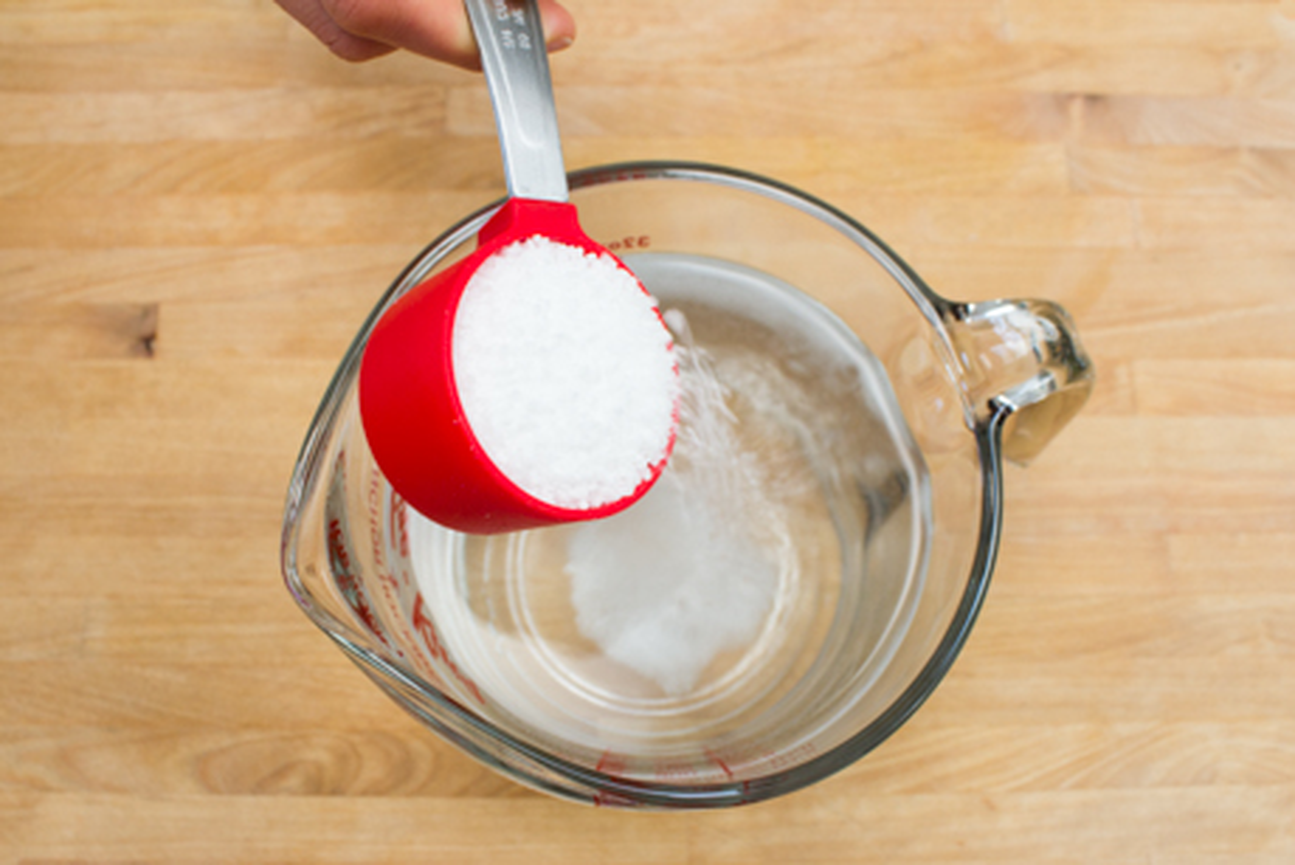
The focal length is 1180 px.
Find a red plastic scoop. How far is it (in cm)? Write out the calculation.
Position in the image: (434, 404)
Endpoints: (451, 528), (508, 201)
Size in the image = sqrt((508 - 451)^2 + (528 - 201)^2) = 332 px
Real size: about 6.6 cm
Distance from the camera = focal length * real size / size in the image = 1180 * 6.6 / 332 = 23.5 cm
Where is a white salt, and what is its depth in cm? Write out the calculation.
Position in the image: (685, 548)
Endpoints: (651, 680), (724, 387)
Size in the image = sqrt((724 - 651)^2 + (680 - 387)^2) = 302 px
Real size: about 7.5 cm
Distance from the camera = focal length * real size / size in the image = 1180 * 7.5 / 302 = 29.3 cm
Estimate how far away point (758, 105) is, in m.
0.32
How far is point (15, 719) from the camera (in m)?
0.28
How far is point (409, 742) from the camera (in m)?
0.28
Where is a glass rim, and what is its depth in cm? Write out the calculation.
Position in the image: (561, 764)
Endpoints: (285, 522), (1000, 517)
Size in the image = sqrt((1000 - 285)^2 + (522 - 517)^2) = 715 px
Real size: about 14.1 cm
Distance from the camera = focal length * real size / size in the image = 1180 * 14.1 / 715 = 23.3 cm
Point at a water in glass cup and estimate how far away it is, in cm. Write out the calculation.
Position in the image: (708, 553)
Endpoints: (533, 739), (876, 362)
Size in the image = sqrt((876 - 533)^2 + (739 - 362)^2) = 510 px
Real size: about 12.7 cm
Distance from the camera = focal length * real size / size in the image = 1180 * 12.7 / 510 = 29.4 cm
